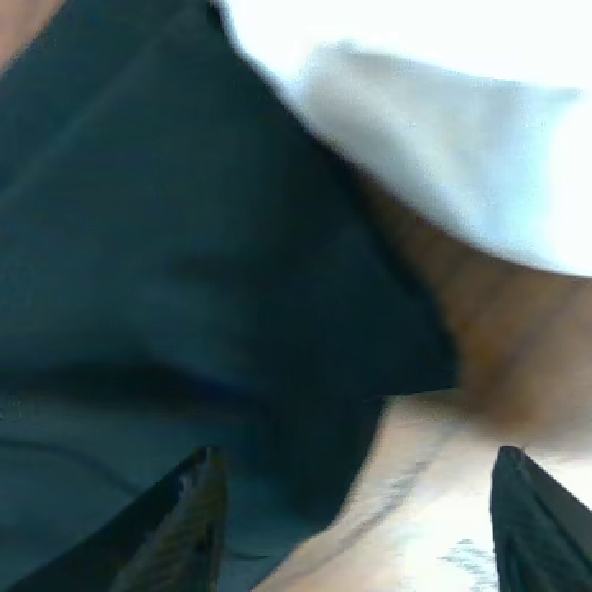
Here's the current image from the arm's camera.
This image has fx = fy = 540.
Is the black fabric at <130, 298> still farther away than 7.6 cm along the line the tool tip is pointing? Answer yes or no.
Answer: no
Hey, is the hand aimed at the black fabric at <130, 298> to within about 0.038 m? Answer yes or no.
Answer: no
